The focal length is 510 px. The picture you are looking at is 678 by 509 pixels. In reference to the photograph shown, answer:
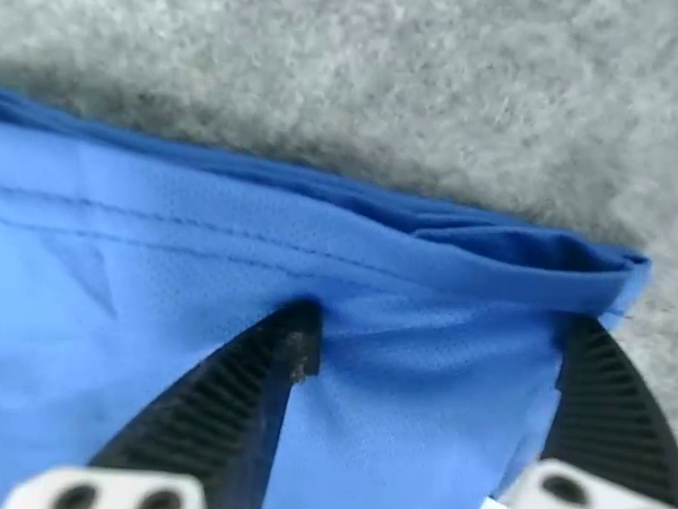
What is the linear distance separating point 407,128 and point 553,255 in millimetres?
46

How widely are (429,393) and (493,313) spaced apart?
29 millimetres

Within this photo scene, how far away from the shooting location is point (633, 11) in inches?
4.10

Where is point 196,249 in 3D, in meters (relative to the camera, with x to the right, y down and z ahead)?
(-0.035, -0.001, 0.127)

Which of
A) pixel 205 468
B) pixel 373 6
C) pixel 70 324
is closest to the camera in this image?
pixel 205 468

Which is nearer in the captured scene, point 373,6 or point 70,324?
point 373,6

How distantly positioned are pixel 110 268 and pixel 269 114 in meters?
0.056

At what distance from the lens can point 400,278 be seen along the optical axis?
126 mm

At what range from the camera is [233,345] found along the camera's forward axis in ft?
0.366

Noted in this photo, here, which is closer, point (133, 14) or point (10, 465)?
point (133, 14)

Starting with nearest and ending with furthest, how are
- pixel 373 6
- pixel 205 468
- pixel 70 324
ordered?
1. pixel 205 468
2. pixel 373 6
3. pixel 70 324

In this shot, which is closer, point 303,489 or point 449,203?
point 449,203

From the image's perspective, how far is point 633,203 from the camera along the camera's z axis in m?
0.124

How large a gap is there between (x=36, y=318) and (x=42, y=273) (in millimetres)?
15

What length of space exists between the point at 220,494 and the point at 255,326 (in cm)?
4.5

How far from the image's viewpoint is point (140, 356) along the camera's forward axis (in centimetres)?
14.2

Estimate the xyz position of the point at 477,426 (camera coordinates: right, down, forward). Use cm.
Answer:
(3.9, 4.9, 14.7)

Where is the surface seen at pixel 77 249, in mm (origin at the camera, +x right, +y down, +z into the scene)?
(-64, -1, 127)

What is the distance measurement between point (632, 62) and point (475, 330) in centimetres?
7.1

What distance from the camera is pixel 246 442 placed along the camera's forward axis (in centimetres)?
9.0

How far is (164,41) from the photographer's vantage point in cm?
11.0

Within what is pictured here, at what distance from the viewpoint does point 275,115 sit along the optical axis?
0.384ft

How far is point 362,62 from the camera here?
11.1 cm
